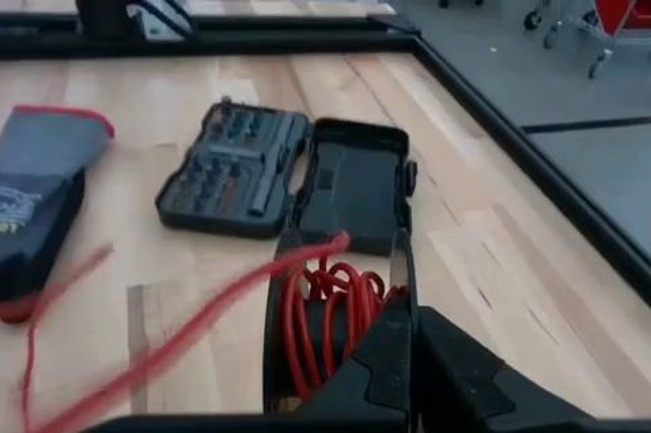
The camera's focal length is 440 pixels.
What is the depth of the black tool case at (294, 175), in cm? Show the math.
Physical span ~ 18.6 cm
Opposite edges: (184, 161), (413, 191)
Apparent span = sqrt((413 - 184)**2 + (191 - 161)**2) = 231 px
Distance from the camera = focal length * physical span / apparent span = 440 * 18.6 / 231 = 35.4 cm
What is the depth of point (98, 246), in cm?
29.9
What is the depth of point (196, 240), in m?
0.315
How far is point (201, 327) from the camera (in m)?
0.268
